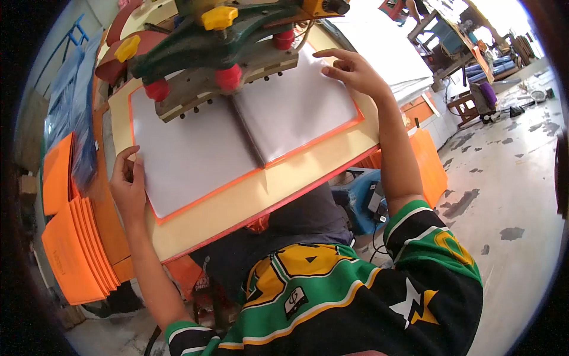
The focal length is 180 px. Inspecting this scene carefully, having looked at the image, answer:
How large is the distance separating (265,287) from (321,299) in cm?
14.8

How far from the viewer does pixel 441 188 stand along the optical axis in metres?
0.722

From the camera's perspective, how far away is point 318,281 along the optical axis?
25.4 cm

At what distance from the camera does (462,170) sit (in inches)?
30.99

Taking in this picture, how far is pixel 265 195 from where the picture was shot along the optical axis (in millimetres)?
322

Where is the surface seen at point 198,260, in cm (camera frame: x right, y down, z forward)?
(-33.4, 31.3, 53.9)

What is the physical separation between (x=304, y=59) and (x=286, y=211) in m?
0.396

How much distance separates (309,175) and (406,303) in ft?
0.892

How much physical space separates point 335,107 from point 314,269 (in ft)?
1.071

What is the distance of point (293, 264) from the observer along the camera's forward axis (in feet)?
1.107

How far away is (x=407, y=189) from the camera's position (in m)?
0.334

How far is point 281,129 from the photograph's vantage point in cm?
33.7

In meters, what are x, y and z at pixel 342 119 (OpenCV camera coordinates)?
(0.105, -0.111, 0.352)

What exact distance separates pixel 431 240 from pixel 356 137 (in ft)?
0.837

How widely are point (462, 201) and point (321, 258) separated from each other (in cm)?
77.3

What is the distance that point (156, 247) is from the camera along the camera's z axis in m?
0.277

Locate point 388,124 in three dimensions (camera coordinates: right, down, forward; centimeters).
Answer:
(20.1, -10.2, 33.1)

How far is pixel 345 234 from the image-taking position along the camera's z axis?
19.52 inches
